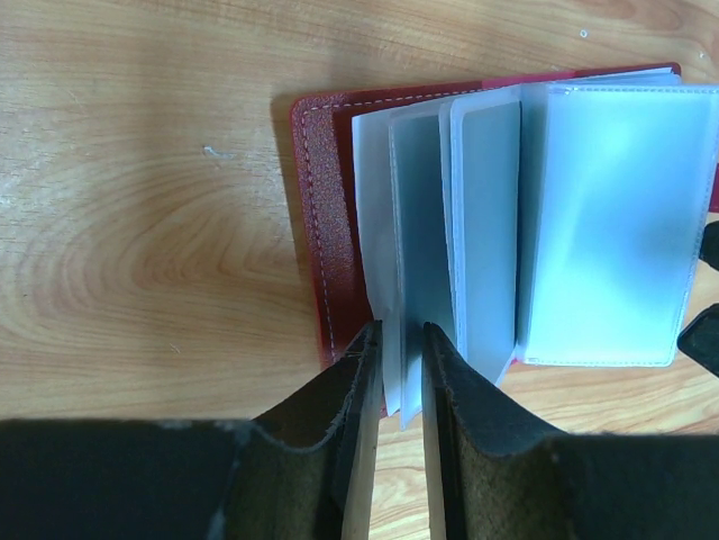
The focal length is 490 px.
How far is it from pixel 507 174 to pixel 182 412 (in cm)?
11.7

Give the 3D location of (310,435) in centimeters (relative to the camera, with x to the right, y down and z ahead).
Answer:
(-0.7, 2.3, 6.9)

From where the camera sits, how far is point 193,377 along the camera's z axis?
5.36 inches

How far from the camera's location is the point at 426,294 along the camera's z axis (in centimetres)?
13.7

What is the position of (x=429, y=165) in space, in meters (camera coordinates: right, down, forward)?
(0.019, -0.028, 0.128)

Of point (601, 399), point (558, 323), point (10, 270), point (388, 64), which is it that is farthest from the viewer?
point (601, 399)

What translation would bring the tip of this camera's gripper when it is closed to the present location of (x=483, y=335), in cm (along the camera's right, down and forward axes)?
(2.7, 0.2, 0.4)

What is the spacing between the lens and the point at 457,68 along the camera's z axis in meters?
0.142

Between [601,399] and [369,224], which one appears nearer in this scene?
[369,224]

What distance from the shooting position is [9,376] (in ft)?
0.388

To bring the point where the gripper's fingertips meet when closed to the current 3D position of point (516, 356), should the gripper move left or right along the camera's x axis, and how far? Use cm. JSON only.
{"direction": "right", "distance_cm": 4.5}

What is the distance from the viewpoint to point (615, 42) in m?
0.164

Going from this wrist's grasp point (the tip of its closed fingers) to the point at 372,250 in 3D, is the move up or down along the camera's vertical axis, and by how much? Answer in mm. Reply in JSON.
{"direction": "up", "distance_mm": 24}

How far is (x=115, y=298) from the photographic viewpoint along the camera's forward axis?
0.403ft

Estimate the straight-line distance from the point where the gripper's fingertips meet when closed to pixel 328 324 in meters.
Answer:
0.022

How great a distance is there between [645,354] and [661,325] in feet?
0.039

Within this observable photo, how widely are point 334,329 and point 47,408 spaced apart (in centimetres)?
7.3

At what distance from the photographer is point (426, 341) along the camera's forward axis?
0.408ft

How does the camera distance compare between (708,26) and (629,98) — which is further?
(708,26)

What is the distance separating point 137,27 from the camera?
0.109 m

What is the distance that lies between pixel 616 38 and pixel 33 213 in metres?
0.183

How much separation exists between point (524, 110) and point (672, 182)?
0.051 m

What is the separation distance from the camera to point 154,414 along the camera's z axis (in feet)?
0.442

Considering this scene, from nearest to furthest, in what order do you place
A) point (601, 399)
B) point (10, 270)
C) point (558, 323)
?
point (10, 270) → point (558, 323) → point (601, 399)

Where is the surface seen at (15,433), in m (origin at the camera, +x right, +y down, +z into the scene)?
(-0.023, 0.011, 0.035)

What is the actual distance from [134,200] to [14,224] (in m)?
0.024

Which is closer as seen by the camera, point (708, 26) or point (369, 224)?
point (369, 224)
